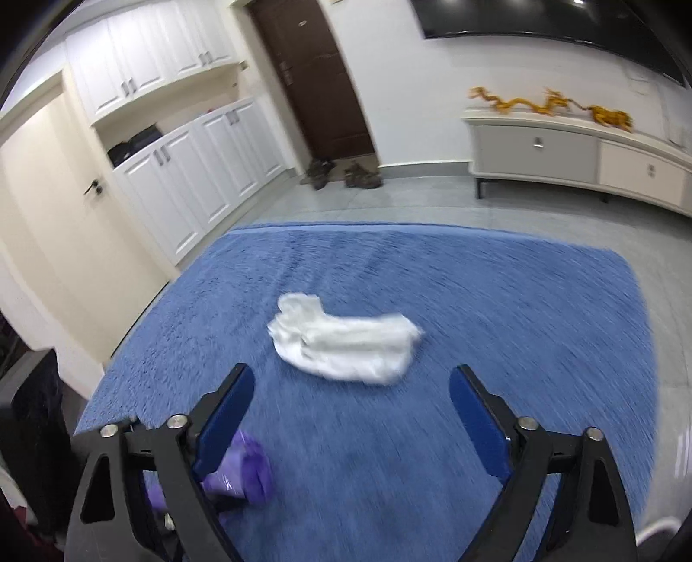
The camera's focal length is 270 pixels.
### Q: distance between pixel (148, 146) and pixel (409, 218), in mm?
1748

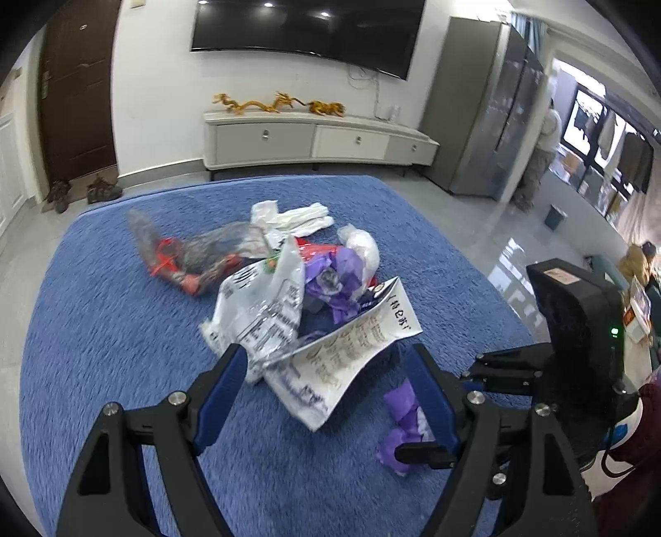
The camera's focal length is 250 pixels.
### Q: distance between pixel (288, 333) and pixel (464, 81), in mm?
2339

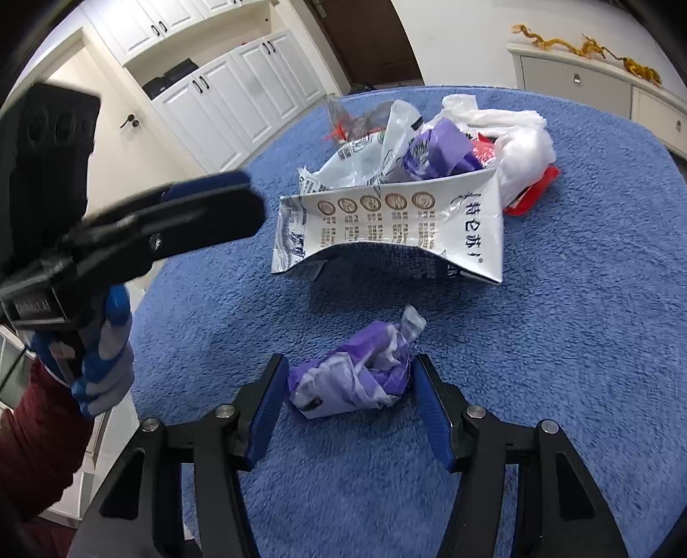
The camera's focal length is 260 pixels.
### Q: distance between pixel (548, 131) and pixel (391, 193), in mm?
221

